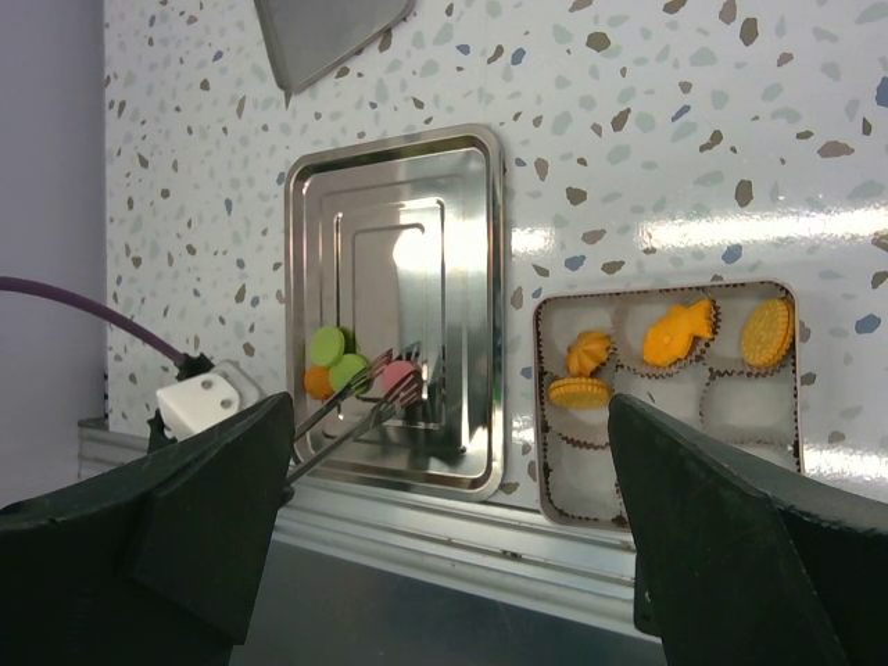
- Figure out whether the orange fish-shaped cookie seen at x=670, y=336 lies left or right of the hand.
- right
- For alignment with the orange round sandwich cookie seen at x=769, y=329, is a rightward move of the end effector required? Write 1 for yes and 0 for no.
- 1
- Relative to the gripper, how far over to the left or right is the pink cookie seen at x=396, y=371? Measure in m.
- left: 0.06 metres
